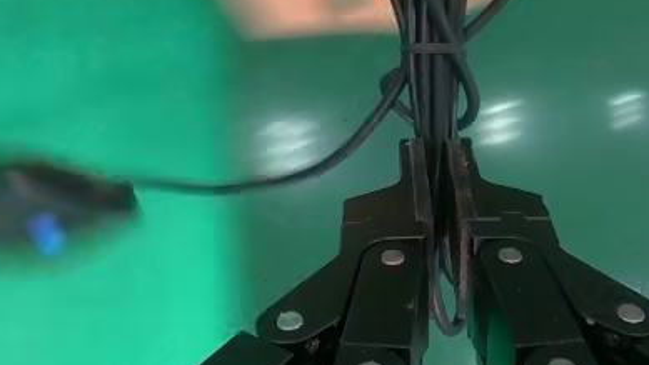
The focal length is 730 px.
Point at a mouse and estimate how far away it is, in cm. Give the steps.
Pixel: (20, 205)
Opposite edges: (23, 250), (32, 160)
Size in pixels = √((32 - 23)² + (250 - 160)²) = 90 px
Physical size ≈ 4.9 cm
Depth = focal length × physical size / size in pixels = 730 × 4.9 / 90 = 39.7 cm
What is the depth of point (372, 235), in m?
0.126
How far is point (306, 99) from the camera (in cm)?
52.4
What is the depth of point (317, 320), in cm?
10.2
